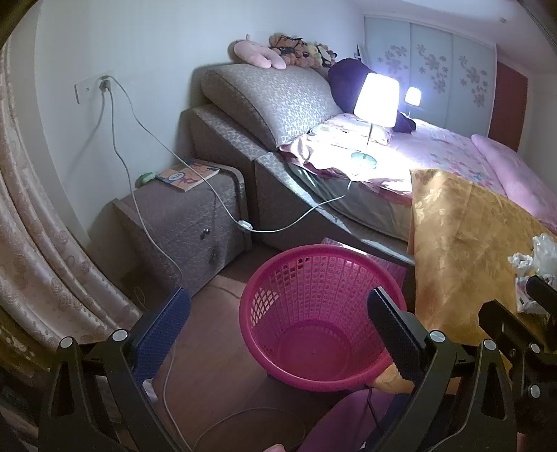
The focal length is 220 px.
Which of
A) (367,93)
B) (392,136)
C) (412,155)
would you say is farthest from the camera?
(392,136)

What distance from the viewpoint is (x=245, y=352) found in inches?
27.56

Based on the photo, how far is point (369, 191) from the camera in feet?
2.38

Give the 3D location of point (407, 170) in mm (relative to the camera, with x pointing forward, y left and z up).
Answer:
(764, -523, 228)

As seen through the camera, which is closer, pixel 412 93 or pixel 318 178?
pixel 318 178

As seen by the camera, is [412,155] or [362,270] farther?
[412,155]

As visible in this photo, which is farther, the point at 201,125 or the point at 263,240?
the point at 263,240

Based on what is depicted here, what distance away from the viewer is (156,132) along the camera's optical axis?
2.653ft

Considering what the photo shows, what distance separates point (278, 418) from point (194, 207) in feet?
2.55

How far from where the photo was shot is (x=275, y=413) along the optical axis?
52.4cm

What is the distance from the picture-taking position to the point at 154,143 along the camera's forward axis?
2.705ft

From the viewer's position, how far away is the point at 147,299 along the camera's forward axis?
850 millimetres

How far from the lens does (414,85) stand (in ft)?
7.94

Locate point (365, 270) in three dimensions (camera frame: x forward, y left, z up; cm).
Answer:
(30.2, -12.7, -6.4)

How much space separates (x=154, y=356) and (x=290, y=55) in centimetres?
161.1

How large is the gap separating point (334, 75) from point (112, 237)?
1663 mm

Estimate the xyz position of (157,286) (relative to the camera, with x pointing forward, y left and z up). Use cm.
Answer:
(90.6, 57.1, -28.7)

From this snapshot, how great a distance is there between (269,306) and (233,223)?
25.23 inches

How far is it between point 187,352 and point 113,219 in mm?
635

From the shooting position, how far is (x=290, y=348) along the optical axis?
36.7 centimetres

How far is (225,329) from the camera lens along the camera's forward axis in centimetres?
77.3

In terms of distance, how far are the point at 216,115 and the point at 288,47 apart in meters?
0.83

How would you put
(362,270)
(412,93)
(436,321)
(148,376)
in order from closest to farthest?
1. (148,376)
2. (436,321)
3. (362,270)
4. (412,93)
